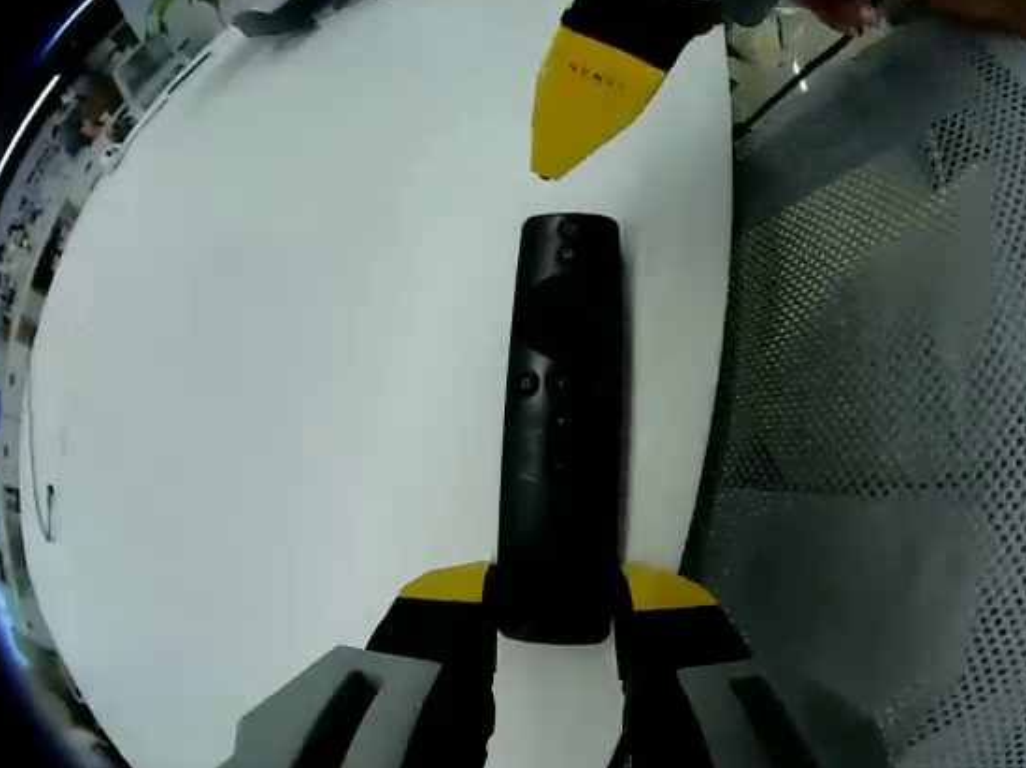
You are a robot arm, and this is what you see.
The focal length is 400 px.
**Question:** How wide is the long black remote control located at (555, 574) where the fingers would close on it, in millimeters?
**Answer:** 35 millimeters

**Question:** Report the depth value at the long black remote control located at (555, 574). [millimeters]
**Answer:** 103 millimeters

